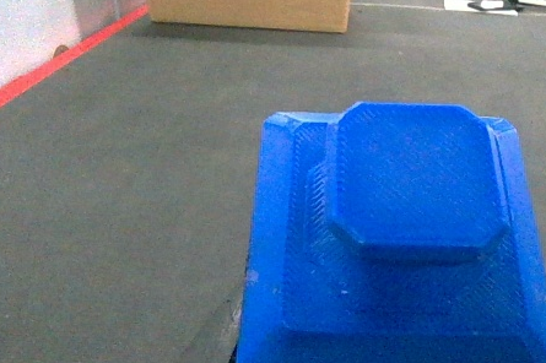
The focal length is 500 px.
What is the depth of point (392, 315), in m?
0.067
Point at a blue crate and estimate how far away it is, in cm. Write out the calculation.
Pixel: (396, 301)
Endpoints: (249, 259), (541, 259)
Apparent span = 541 − 249 = 292 px
Physical span ≈ 4.2 cm
Distance = focal length × physical span ÷ apparent span = 500 × 4.2 ÷ 292 = 7.2 cm
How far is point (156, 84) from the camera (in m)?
0.818
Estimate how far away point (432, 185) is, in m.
0.067
